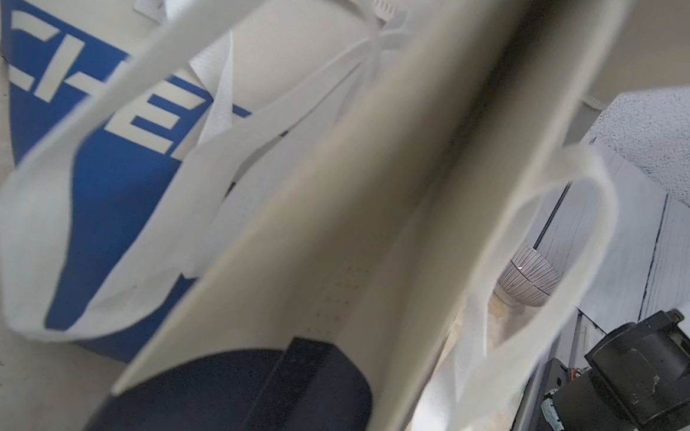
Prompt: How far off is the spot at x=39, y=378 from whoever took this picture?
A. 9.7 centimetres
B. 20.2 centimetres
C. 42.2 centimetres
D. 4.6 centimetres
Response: B

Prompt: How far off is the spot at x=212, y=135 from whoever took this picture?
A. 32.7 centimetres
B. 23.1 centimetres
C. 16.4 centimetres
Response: C

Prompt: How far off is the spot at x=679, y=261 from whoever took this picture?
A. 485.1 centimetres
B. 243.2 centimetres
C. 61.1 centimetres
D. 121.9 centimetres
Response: C

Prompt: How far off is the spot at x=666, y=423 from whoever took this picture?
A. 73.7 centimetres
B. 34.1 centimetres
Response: B

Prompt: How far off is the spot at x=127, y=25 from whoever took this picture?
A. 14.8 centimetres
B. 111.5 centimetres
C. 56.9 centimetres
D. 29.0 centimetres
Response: A

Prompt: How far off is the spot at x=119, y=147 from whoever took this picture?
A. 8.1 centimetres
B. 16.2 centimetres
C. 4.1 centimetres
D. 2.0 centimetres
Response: B

